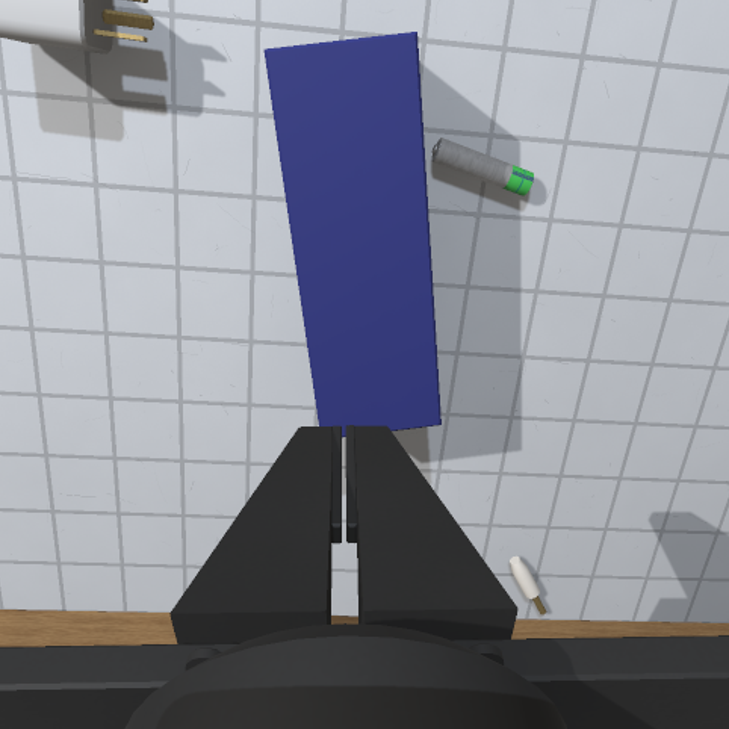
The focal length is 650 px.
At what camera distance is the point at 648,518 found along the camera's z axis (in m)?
0.366

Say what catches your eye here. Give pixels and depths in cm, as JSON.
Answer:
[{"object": "plug", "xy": [55, 5], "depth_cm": 22.0}, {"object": "block", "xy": [360, 226], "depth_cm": 23.9}, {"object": "battery", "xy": [481, 167], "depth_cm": 27.7}]

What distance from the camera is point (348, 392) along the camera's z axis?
26.3 centimetres

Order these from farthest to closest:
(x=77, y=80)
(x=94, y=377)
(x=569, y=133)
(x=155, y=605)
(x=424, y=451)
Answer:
(x=155, y=605), (x=424, y=451), (x=94, y=377), (x=569, y=133), (x=77, y=80)

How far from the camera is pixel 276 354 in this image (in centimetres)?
31.2

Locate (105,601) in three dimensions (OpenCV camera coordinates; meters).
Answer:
(-0.146, 0.133, 0.359)

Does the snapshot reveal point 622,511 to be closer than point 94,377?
No

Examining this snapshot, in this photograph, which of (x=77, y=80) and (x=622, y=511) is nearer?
(x=77, y=80)

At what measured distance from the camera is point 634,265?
310 mm

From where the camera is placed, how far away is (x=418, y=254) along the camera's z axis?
0.244 metres

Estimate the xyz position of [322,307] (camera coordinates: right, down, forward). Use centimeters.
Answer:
(-1.6, -2.2, 24.9)

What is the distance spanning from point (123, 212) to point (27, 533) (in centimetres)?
18.1

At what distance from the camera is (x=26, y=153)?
10.66 inches

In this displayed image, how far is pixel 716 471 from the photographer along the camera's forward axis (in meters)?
0.357

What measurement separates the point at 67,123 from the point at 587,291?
0.797 feet

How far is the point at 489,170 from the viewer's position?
0.911 ft

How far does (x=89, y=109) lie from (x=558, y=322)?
0.230m

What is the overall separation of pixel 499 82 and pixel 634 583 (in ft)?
0.950
